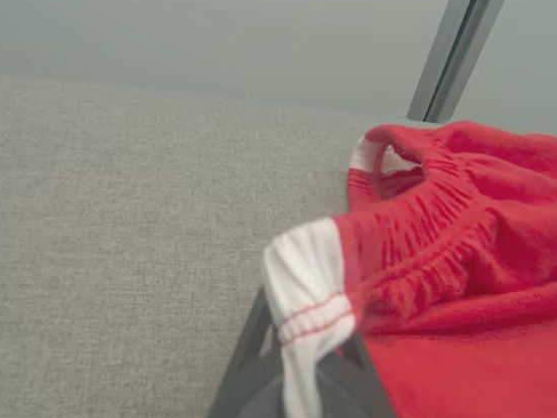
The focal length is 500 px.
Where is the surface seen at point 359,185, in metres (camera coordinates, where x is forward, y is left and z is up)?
(0.244, -0.039, 0.011)

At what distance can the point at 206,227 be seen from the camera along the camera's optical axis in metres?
0.212

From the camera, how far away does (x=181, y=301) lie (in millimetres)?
177

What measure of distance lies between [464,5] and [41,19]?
1.556ft

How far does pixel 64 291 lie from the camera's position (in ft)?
0.570

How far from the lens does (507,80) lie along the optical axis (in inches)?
25.98

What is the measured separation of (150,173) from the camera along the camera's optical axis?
24.1 cm

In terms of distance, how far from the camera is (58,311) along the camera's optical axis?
0.167 m

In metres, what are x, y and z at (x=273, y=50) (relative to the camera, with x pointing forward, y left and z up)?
(0.590, 0.006, 0.184)

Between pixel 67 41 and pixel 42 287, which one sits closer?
pixel 42 287

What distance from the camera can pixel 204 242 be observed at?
0.669ft

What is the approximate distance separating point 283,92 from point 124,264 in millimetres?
468

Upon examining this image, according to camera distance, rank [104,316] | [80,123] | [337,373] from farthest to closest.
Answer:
[80,123] > [104,316] > [337,373]

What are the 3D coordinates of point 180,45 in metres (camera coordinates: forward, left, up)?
(0.574, 0.110, 0.183)

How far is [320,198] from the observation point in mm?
242

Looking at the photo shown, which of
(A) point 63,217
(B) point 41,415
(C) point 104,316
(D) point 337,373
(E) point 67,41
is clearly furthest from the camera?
(E) point 67,41

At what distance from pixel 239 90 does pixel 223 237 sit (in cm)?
43.5

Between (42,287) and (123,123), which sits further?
(123,123)

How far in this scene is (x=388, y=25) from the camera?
0.589m

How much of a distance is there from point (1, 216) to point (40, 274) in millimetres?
39

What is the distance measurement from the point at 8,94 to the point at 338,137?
0.629ft

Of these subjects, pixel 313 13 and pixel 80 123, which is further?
pixel 313 13

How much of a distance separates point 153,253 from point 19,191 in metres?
0.068
